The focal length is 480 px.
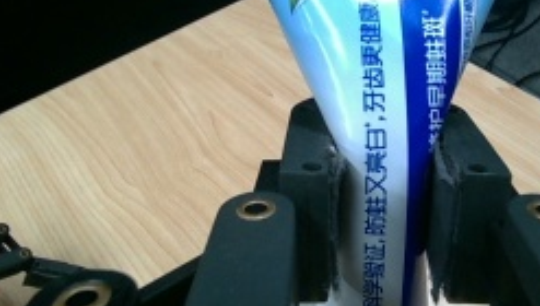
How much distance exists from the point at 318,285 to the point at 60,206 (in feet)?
1.25

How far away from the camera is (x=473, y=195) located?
0.07 meters

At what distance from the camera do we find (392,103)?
81mm

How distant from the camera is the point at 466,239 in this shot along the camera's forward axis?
2.97 inches

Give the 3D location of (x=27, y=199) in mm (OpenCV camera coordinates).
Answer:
(-200, 38, 431)

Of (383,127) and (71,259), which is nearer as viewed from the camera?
(383,127)

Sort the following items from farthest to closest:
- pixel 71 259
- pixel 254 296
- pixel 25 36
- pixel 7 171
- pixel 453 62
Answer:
pixel 25 36
pixel 7 171
pixel 71 259
pixel 453 62
pixel 254 296

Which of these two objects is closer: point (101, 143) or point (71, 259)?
point (71, 259)

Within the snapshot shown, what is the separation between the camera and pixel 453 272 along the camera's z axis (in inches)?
3.08

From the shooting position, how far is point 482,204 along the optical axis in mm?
73

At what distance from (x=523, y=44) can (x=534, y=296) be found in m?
1.63

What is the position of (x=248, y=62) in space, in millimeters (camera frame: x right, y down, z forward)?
(-22, -97, 510)

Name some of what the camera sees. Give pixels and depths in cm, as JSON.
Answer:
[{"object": "toothpaste tube", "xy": [388, 77], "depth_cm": 8.0}]

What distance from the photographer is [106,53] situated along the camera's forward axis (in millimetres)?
745

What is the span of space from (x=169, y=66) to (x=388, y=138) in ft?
1.54

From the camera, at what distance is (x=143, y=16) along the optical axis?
2.461 feet

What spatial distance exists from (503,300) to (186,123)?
1.341 ft

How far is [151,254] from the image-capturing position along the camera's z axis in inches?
14.73
